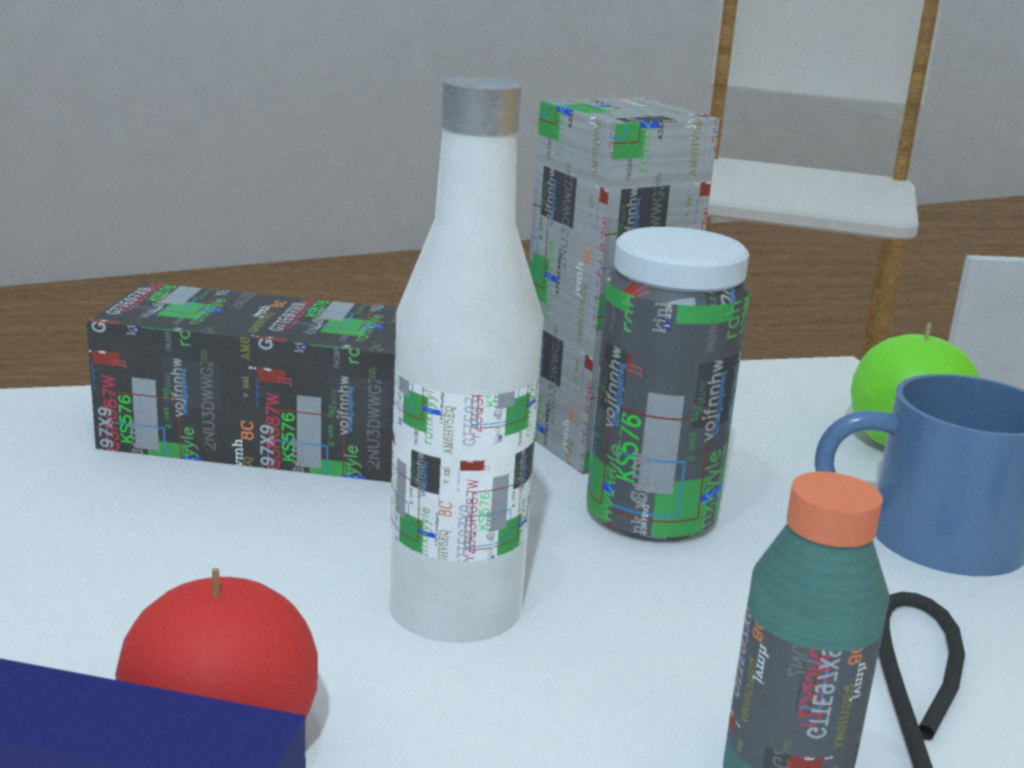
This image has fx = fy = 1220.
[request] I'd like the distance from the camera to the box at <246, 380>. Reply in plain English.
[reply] I'd estimate 647 millimeters.
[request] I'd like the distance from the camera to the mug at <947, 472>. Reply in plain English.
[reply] I'd estimate 590 millimeters.
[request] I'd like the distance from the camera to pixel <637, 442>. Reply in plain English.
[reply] I'd estimate 594 millimeters.
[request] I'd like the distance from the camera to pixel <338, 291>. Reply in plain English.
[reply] I'd estimate 3050 millimeters.
